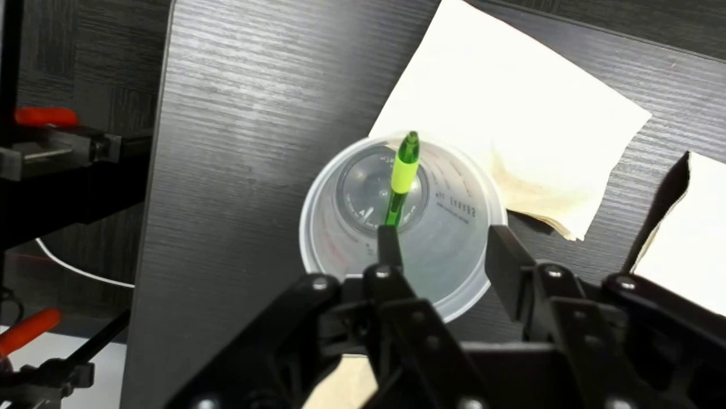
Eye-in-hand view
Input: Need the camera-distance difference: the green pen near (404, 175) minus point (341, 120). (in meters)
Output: around -0.089m
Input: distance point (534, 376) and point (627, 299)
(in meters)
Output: around 0.045m
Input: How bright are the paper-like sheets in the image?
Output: They are very bright and look washed out in places.
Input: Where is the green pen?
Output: In the clear plastic container
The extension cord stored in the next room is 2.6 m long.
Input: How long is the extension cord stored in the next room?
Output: 2.6 m
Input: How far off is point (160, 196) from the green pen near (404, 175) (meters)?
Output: around 0.183m
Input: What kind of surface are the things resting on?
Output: A dark tabletop with a fine grain
